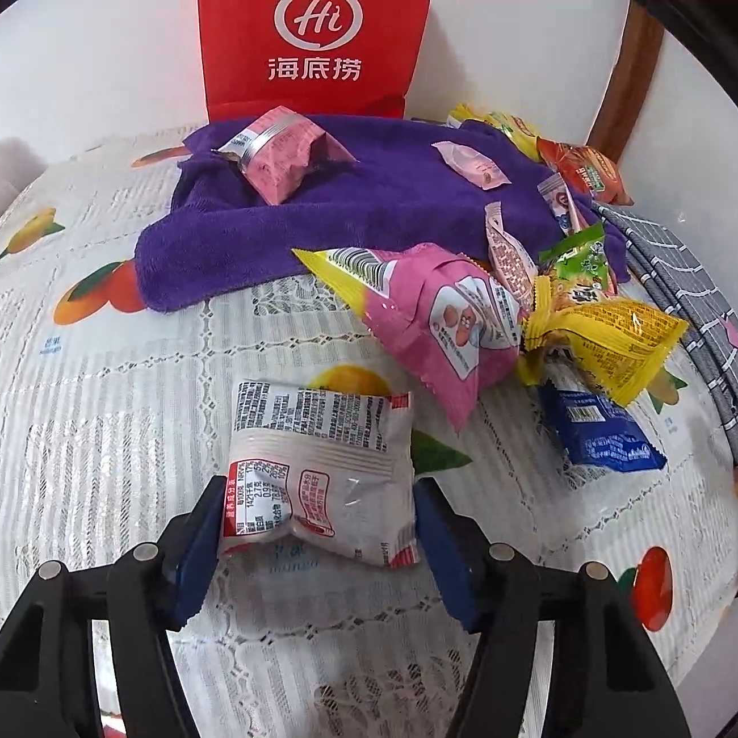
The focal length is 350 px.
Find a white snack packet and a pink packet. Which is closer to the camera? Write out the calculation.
White snack packet: at (321, 467), depth ≈ 11.1 cm
Pink packet: at (282, 145), depth ≈ 19.6 cm
Comparison: 11.1 < 19.6
Closer to the camera: white snack packet
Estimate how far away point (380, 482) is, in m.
0.112
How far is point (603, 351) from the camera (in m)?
0.116
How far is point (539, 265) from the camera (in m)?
0.195
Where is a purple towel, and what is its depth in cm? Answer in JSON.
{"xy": [219, 242], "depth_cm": 15.5}
